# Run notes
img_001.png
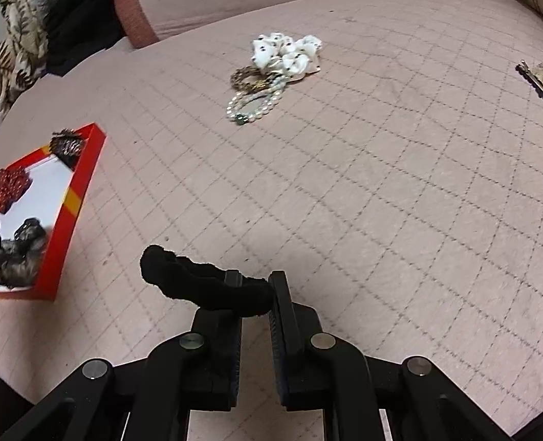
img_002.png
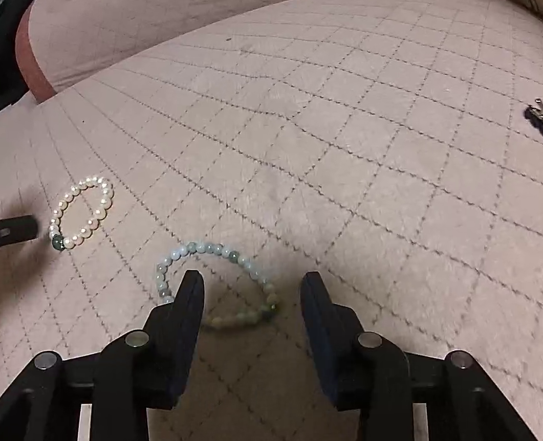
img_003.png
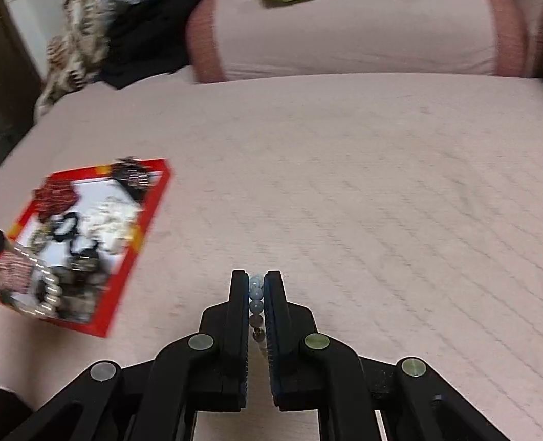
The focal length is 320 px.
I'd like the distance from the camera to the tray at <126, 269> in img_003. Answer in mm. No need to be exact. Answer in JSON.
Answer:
{"value_mm": 328}
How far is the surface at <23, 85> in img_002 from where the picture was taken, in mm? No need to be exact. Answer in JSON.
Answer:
{"value_mm": 511}
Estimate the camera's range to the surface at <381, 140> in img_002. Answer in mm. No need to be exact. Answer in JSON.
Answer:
{"value_mm": 173}
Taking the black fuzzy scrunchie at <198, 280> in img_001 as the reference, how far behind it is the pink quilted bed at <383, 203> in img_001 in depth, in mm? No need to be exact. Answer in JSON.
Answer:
{"value_mm": 156}
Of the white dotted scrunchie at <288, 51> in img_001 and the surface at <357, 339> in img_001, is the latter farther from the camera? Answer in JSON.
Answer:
{"value": false}
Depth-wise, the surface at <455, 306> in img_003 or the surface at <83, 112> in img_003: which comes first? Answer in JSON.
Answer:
{"value": "surface at <455, 306> in img_003"}
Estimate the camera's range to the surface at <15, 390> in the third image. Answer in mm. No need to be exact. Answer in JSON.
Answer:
{"value_mm": 246}
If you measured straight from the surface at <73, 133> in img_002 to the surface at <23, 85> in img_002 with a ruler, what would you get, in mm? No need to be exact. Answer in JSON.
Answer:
{"value_mm": 456}
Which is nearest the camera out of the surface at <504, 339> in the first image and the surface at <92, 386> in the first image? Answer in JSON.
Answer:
{"value": "surface at <92, 386> in the first image"}
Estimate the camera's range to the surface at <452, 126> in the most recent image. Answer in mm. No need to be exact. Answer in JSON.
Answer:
{"value_mm": 410}
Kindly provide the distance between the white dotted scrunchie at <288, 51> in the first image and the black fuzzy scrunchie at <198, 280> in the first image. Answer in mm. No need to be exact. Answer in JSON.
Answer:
{"value_mm": 347}
